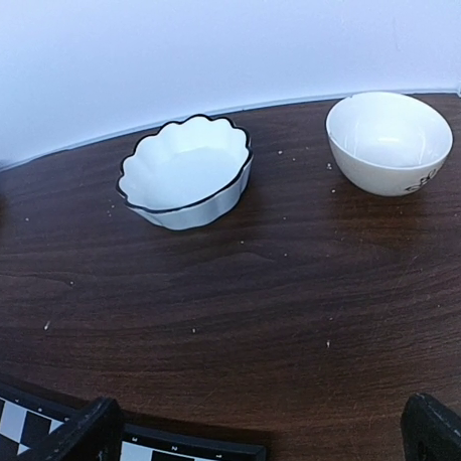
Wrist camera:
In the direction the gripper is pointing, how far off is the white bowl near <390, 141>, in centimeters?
27.5 cm.
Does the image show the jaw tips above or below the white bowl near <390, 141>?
Below.
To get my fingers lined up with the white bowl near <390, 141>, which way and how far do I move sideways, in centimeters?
Right: 13.3 cm.
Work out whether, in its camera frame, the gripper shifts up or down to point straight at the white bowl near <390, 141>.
Up.
